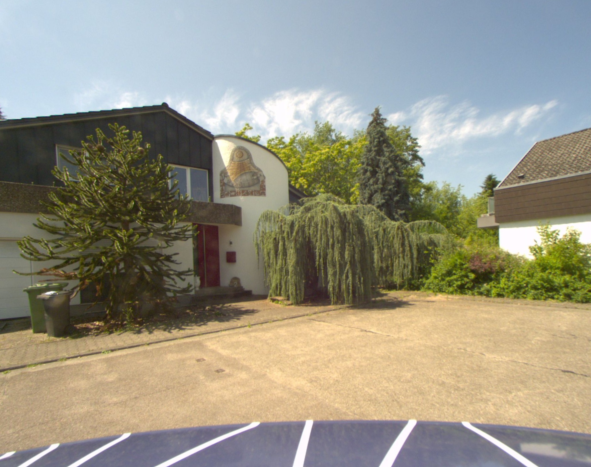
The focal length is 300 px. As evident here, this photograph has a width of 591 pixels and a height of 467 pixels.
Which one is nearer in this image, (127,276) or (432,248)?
(127,276)

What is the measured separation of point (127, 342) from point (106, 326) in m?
2.05

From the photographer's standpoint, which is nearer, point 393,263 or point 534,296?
point 534,296

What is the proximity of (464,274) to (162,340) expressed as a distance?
31.9ft

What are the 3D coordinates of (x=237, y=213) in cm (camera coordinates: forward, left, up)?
(1201, 221, 72)

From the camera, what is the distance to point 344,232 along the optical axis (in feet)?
29.6

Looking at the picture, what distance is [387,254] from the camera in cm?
1484

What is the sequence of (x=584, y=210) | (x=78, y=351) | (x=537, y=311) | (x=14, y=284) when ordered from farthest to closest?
(x=584, y=210) → (x=14, y=284) → (x=537, y=311) → (x=78, y=351)

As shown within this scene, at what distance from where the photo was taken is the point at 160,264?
875 cm

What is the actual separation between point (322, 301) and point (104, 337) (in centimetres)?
600

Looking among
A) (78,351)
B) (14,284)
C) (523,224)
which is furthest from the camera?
(523,224)

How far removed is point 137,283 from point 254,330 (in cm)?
369

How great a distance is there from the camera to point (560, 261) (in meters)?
8.81

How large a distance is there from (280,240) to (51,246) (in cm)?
564

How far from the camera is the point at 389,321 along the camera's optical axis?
6783 millimetres

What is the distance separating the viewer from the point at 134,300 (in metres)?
7.70

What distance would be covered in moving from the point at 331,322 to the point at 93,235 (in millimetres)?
7365

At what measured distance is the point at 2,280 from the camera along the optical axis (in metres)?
8.07

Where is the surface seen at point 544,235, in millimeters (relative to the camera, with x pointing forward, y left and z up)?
(9940, -8427, -89)

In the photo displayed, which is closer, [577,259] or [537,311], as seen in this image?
[537,311]

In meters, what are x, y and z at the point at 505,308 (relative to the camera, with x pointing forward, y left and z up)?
(7.55, -5.52, -1.96)

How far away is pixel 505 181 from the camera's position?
42.6 ft

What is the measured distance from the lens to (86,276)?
25.2 ft
